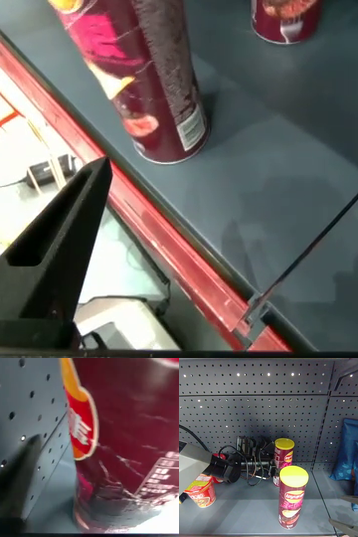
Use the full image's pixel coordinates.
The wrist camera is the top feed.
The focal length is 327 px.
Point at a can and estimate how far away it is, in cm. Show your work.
Location: (151, 81)
Endpoints: (102, 88), (188, 37)
Span in the image = sqrt((188 - 102)**2 + (88 - 37)**2) = 100 px
Physical span ~ 6.1 cm
Depth = focal length * physical span / span in the image = 327 * 6.1 / 100 = 19.9 cm
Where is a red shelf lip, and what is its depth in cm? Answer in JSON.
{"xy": [162, 243], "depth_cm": 27.5}
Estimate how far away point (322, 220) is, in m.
0.243
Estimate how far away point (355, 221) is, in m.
0.240
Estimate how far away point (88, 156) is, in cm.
31.0
